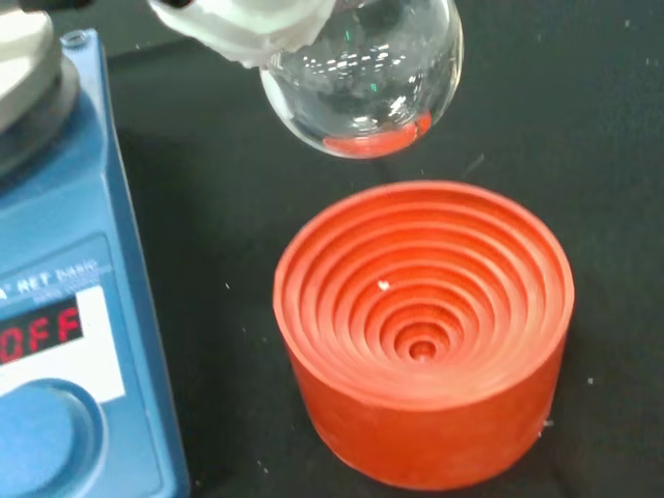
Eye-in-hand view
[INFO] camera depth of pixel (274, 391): 24.1 centimetres.
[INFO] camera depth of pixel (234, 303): 27.5 centimetres.
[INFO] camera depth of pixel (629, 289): 25.3 centimetres.
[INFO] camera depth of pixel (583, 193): 29.4 centimetres.
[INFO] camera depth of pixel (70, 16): 51.6 centimetres.
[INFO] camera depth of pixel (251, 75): 41.4 centimetres.
